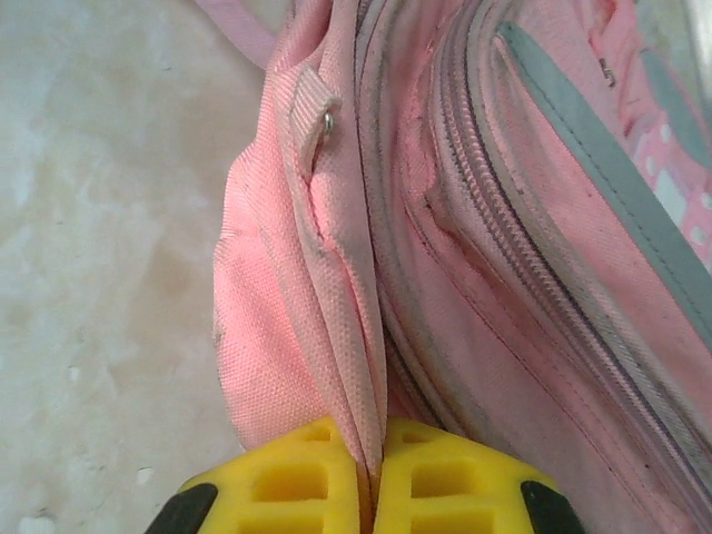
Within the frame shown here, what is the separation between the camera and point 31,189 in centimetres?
18.7

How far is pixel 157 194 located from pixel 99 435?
0.112 meters

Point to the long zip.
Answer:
(523, 256)

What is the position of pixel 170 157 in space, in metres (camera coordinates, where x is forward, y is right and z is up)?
(0.214, -0.091, 0.056)

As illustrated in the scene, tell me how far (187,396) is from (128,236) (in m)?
0.080

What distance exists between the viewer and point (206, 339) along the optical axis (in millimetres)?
213

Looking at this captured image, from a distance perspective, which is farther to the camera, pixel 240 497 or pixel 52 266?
pixel 52 266

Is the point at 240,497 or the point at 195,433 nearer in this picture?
the point at 240,497

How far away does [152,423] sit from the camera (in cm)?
19.8

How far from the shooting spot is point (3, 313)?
0.584 ft

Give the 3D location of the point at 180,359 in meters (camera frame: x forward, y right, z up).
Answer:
(0.206, -0.083, -0.042)

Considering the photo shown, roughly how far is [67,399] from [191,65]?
0.557 ft

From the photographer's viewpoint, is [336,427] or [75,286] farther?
[75,286]

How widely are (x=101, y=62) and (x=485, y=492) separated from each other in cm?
23.7

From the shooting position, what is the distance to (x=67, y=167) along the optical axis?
194 millimetres

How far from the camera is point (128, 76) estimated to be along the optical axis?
209 millimetres

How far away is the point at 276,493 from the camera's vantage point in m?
0.071

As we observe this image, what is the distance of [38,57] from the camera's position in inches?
7.59
